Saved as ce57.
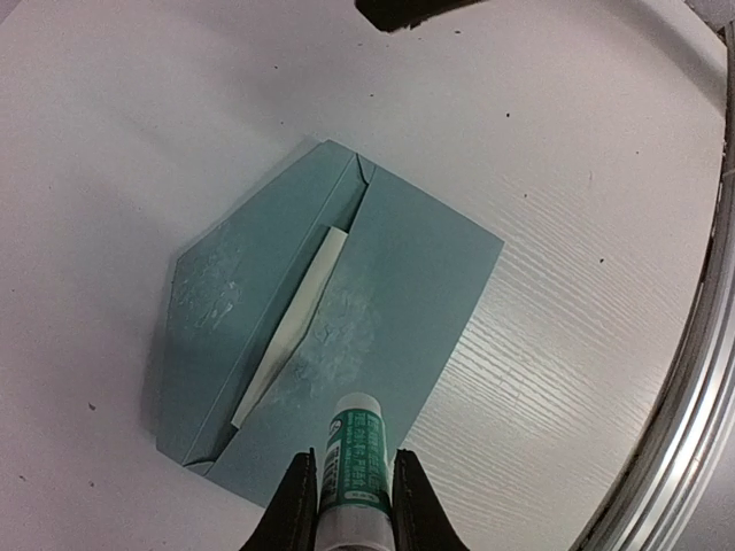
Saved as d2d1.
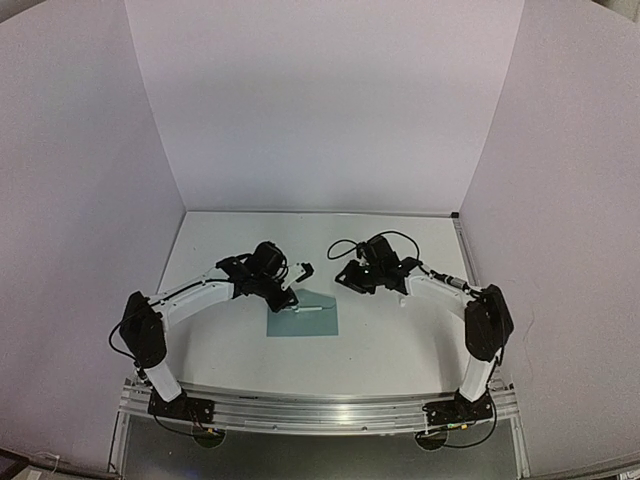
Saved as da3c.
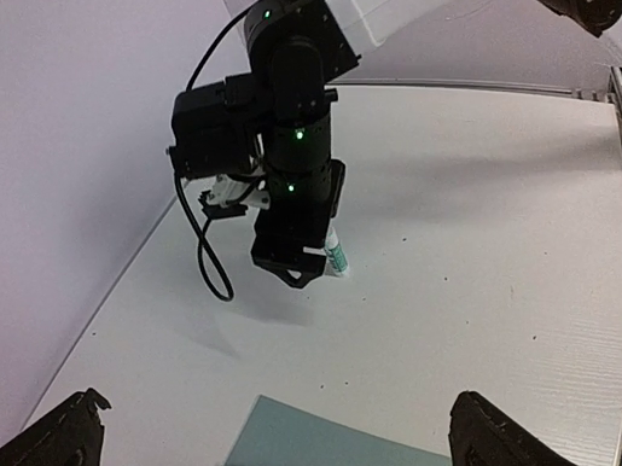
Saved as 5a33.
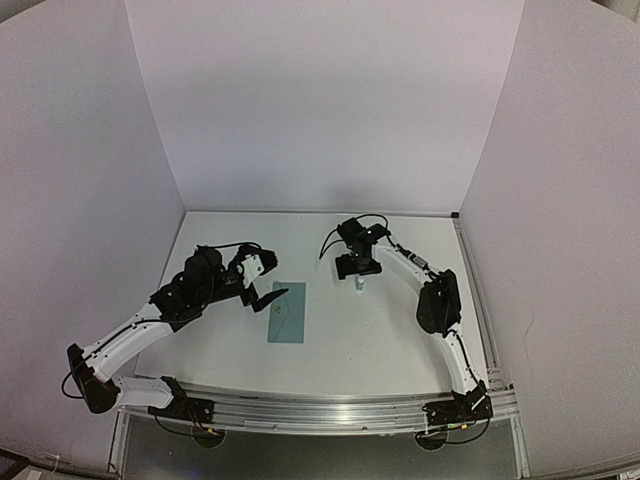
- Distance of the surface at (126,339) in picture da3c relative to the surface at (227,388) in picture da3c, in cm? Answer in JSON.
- {"estimate_cm": 18.9}
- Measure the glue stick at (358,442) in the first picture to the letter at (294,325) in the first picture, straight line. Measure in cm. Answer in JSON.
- {"estimate_cm": 12.9}
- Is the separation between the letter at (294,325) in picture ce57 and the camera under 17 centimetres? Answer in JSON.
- {"estimate": false}
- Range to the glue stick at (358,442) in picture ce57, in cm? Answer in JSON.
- {"estimate_cm": 10.0}
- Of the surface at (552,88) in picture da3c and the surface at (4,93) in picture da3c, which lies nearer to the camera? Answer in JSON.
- {"estimate": "surface at (4,93) in picture da3c"}
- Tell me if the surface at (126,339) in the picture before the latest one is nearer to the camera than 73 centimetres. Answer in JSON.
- {"estimate": true}
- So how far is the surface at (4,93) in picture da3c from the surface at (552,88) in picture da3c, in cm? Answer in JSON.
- {"estimate_cm": 87.3}
